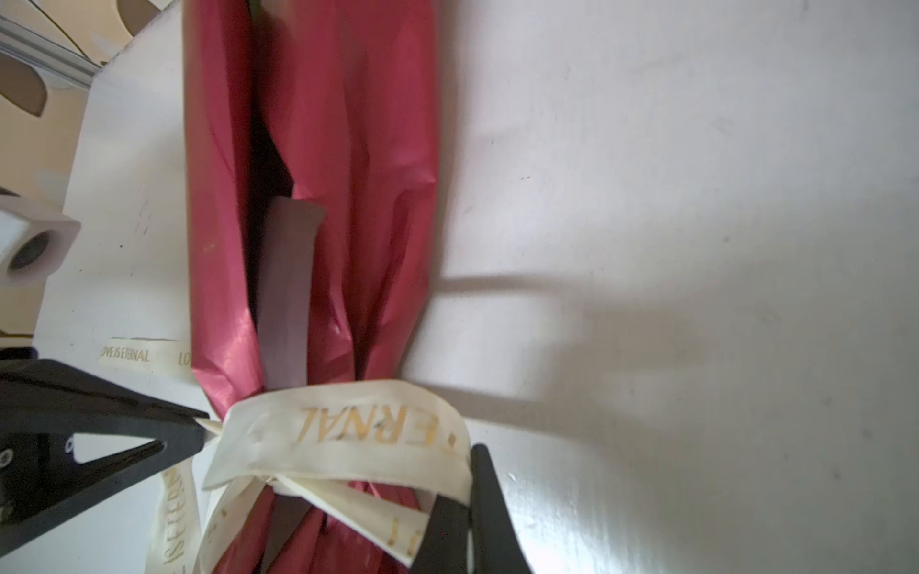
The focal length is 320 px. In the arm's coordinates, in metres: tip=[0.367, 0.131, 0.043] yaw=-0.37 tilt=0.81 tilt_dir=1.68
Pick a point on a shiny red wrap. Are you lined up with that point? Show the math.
Shiny red wrap: pixel (333, 64)
Spot straight below the gripper: (503, 438)
Offset right in the picture ≈ -0.040 m
Offset up in the picture ≈ 0.125 m
Picture right, in the arm's axes = (cos(yaw), sin(yaw)) = (cos(-0.37), sin(-0.37)) = (0.932, -0.362)
Picture up, in the arm's axes = (-sin(yaw), cos(yaw)) = (0.362, 0.932)
Move = offset right × picture right + offset up × picture up = -0.040 × (0.932, -0.362) + 0.125 × (0.362, 0.932) = (0.008, 0.131) m
Goal = tip + move = (0.367, 0.131) + (0.008, 0.131) = (0.375, 0.262) m
Length of the move = √(0.008² + 0.131²) = 0.131 m
Lined up (within 0.02 m)? 0.131 ≥ 0.02, so no
